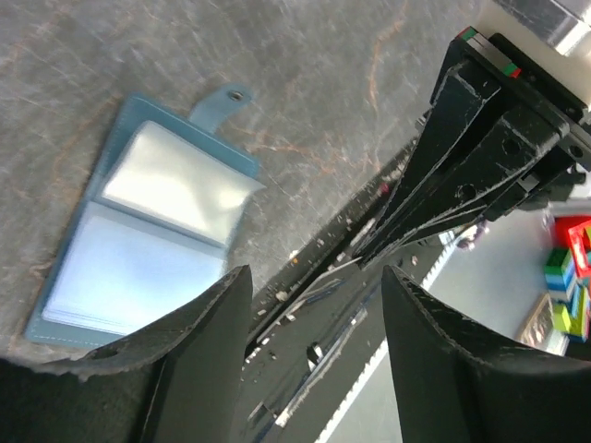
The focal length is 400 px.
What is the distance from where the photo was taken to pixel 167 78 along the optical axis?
278mm

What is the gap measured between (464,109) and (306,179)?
0.20m

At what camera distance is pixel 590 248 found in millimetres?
746

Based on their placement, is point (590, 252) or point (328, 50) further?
point (590, 252)

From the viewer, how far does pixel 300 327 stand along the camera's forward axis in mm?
351

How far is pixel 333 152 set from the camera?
1.237ft

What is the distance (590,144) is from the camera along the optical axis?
15.1 centimetres

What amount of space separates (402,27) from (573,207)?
0.52m

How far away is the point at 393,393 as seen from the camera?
0.43 metres

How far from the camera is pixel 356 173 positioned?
1.303 feet

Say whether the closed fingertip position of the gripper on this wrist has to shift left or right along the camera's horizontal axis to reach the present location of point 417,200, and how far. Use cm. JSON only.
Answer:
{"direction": "right", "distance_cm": 5.4}

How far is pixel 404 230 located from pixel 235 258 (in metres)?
0.15

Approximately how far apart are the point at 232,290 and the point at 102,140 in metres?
0.18

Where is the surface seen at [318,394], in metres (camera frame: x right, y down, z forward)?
(0.021, 0.157, 0.360)

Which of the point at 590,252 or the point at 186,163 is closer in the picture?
the point at 186,163

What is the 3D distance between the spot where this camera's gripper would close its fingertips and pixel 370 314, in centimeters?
27.6

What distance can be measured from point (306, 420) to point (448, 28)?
49.5cm

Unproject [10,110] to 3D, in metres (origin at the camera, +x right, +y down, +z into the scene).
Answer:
(-0.153, -0.060, 0.225)

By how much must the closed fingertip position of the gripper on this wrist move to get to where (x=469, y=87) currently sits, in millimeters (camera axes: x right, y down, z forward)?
(63, -74, 9)

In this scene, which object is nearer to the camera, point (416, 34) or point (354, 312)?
point (354, 312)

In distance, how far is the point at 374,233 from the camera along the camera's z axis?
0.720ft

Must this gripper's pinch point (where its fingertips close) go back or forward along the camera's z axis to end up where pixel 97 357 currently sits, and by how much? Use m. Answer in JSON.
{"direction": "back", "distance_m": 0.079}

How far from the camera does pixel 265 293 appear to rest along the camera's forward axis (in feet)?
1.08

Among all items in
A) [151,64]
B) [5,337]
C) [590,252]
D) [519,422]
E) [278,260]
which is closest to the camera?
[519,422]

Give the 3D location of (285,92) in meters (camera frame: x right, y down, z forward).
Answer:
(-0.008, -0.109, 0.341)

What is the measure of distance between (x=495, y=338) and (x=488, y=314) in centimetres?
56.3

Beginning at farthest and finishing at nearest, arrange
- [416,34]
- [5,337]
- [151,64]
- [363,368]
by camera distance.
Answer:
[416,34] → [363,368] → [151,64] → [5,337]
